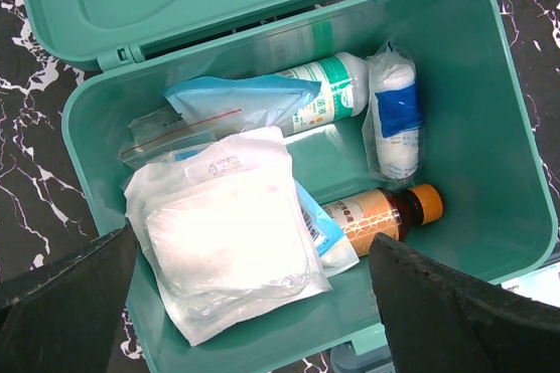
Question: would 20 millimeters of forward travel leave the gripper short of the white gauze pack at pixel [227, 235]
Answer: yes

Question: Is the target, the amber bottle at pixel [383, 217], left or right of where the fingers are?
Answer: That's right.

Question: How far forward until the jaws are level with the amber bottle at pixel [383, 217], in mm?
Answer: Around 79 millimeters to go.

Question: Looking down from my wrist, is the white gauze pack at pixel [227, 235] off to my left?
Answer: yes

